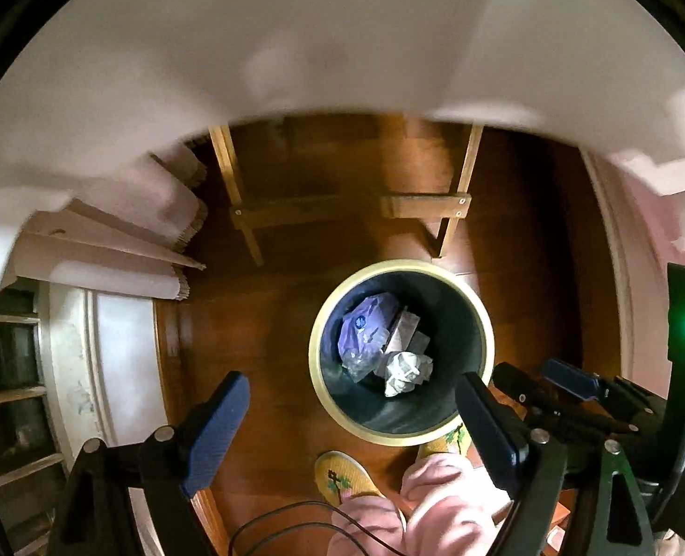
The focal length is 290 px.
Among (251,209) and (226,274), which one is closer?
(251,209)

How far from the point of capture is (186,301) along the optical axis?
58.3cm

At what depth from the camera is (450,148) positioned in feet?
2.137

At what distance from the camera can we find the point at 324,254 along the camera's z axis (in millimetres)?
601

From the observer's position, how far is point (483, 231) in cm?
61.7

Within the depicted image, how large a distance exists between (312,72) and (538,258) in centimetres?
73.8

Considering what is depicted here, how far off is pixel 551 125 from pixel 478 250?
0.574 meters

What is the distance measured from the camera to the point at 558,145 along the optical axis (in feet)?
1.684

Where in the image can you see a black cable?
(304, 524)

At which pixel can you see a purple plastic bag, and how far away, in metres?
(367,326), 0.509 metres

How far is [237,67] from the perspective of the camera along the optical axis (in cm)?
6.3

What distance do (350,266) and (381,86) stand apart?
1.708 feet

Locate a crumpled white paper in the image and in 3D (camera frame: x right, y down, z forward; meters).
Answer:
(406, 371), at (0.111, 0.159, 0.467)

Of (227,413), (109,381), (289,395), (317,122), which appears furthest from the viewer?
(317,122)

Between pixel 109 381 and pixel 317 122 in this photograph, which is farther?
pixel 317 122

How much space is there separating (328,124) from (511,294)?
61.3 cm

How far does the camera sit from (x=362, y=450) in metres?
0.549

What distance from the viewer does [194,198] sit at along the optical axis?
20.23 inches

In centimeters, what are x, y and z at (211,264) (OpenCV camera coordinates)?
(-29.1, -3.4, 59.5)

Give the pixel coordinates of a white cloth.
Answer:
[304, 53]

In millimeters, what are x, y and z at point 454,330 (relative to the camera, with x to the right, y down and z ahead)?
(176, 81, 426)
